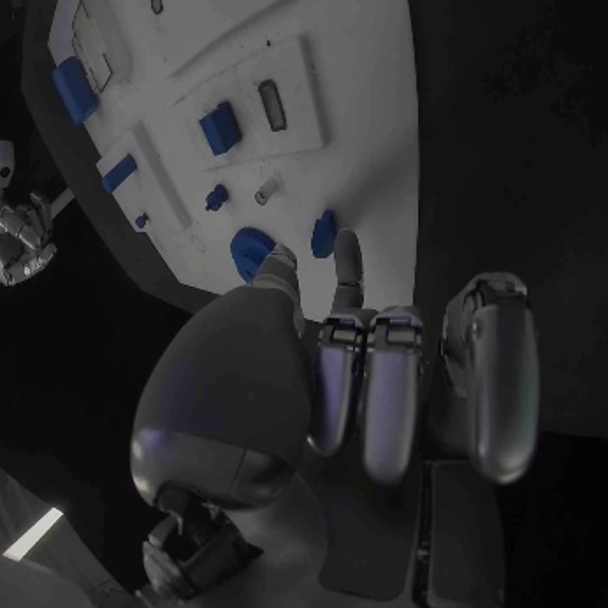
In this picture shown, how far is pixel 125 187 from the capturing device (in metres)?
0.235

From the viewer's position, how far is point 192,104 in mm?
131

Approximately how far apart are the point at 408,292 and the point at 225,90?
175 millimetres

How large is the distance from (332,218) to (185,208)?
17.3cm

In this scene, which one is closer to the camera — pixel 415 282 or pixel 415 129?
pixel 415 129

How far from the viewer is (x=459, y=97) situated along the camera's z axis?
0.276 feet

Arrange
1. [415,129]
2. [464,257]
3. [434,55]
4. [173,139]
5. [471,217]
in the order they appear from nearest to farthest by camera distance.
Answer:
[434,55], [415,129], [471,217], [464,257], [173,139]

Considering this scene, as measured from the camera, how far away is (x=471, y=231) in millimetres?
127

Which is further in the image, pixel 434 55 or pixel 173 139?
pixel 173 139

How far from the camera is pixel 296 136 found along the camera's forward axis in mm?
123

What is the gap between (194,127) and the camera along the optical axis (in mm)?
145

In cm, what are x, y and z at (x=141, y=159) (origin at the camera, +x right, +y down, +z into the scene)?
(-16.3, -11.5, 18.7)

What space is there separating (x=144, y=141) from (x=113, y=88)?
0.065 metres

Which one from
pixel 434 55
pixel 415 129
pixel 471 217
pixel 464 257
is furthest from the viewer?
pixel 464 257

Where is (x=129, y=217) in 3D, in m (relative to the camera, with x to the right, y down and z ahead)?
(-0.261, -0.101, 0.287)

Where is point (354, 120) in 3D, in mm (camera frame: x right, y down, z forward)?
(28, -79, 112)

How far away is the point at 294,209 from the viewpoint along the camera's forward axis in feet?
0.573

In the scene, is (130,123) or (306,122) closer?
(306,122)

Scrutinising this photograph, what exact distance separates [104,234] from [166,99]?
21.10 inches

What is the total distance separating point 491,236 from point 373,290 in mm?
100

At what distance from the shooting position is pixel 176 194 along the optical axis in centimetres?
22.2

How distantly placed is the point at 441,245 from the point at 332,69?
11.3 cm

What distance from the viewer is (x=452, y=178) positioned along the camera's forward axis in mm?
113
